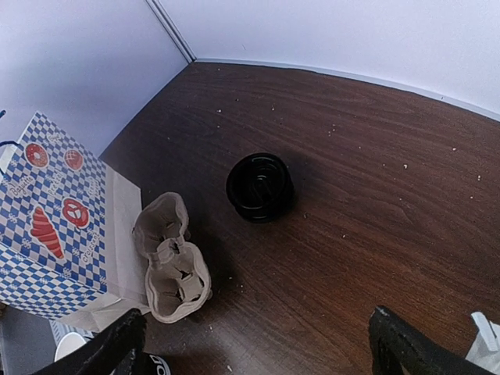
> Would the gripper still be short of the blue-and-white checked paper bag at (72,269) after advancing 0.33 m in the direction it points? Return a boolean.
False
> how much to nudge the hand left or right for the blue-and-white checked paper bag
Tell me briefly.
0.222 m left, more or less.
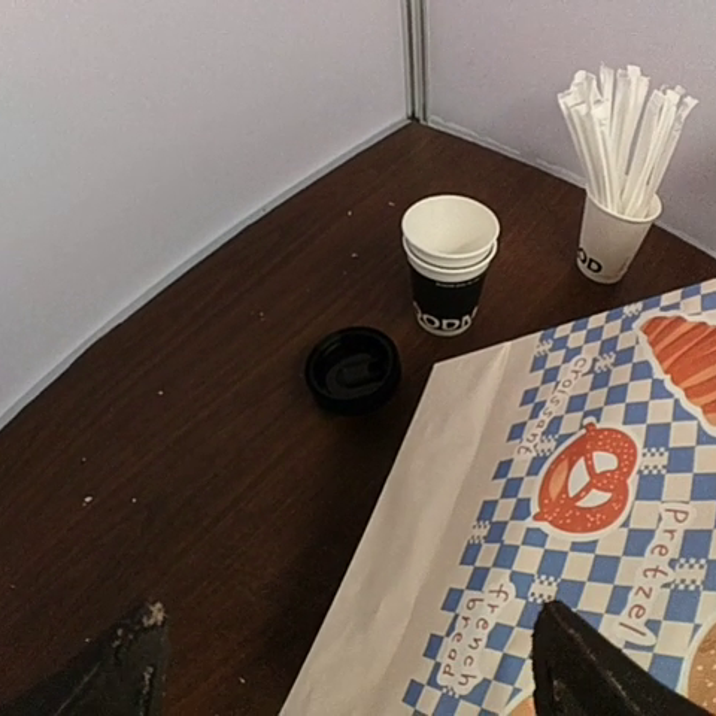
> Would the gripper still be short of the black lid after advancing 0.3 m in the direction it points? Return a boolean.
True
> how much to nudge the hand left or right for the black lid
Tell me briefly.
0.003 m right, more or less.
